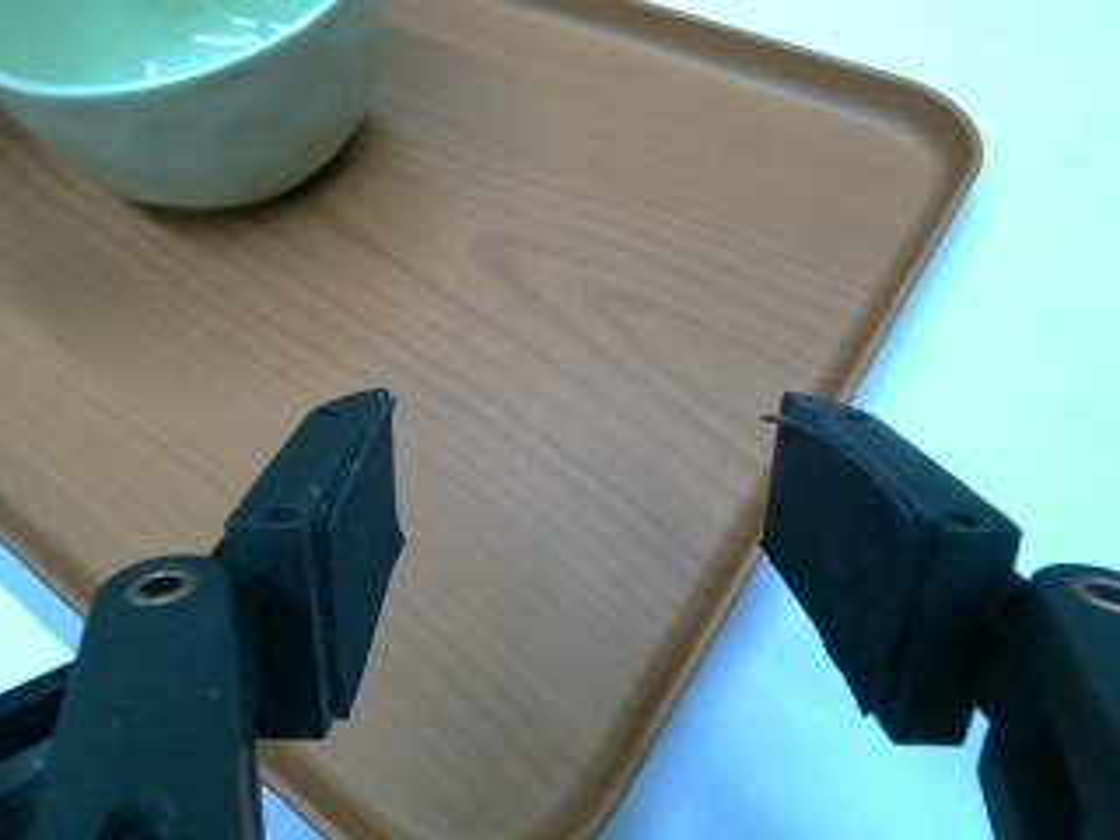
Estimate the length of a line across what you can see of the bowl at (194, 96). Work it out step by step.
Physical size ~ 9.1 cm
Edges: (5, 105), (365, 105)
Size in pixels = 365 - 5 = 360 px
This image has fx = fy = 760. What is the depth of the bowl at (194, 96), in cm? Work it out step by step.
Depth = focal length * physical size / size in pixels = 760 * 9.1 / 360 = 19.2 cm
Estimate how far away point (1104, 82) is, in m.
0.251
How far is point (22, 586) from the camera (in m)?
0.181
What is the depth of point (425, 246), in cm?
22.9
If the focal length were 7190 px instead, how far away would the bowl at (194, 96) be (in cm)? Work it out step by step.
Depth = focal length * physical size / size in pixels = 7190 * 9.1 / 360 = 181.7 cm
